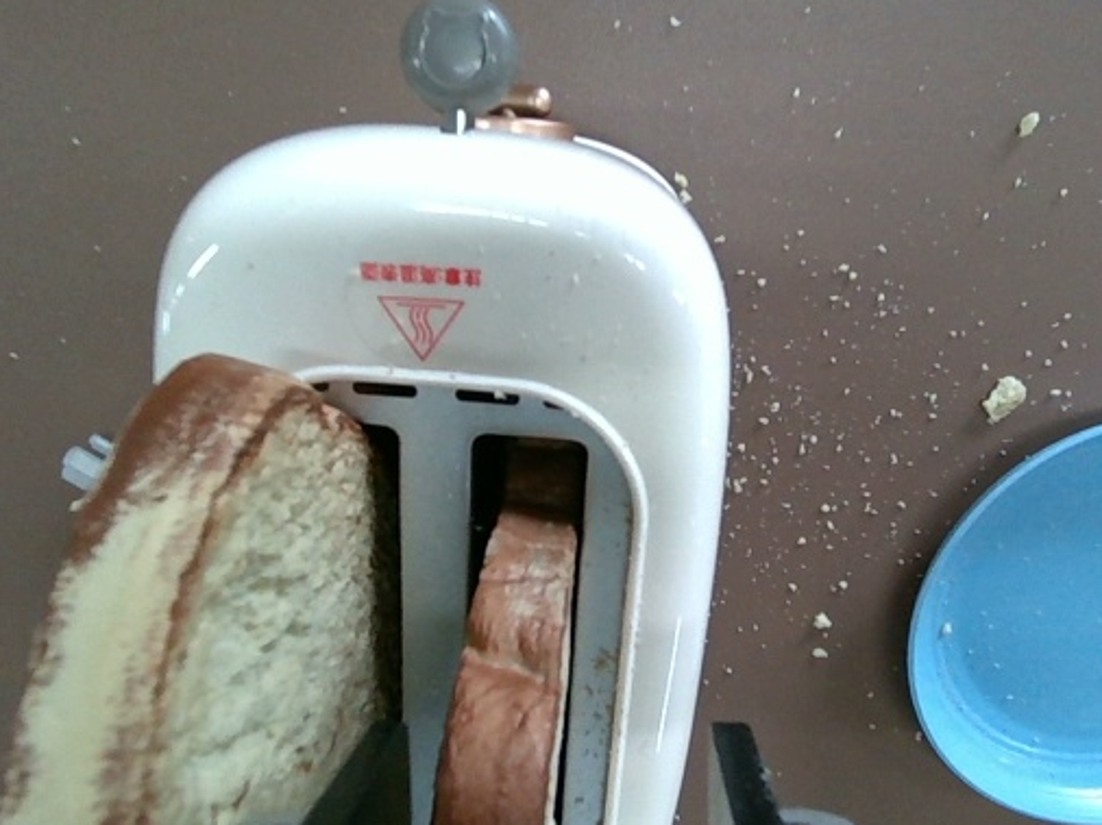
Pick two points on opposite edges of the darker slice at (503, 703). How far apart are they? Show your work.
Real size: about 1.8 cm
Opposite edges: (453, 697), (561, 710)
Apparent size = sqrt((561 - 453)^2 + (710 - 697)^2) = 109 px
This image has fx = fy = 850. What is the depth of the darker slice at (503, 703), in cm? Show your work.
Distance = focal length * real size / apparent size = 850 * 1.8 / 109 = 14.0 cm
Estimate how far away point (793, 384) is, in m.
0.340
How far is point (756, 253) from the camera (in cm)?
32.4
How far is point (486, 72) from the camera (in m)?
0.173
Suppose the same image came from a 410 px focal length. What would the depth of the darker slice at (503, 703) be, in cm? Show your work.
Distance = focal length * real size / apparent size = 410 * 1.8 / 109 = 6.8 cm
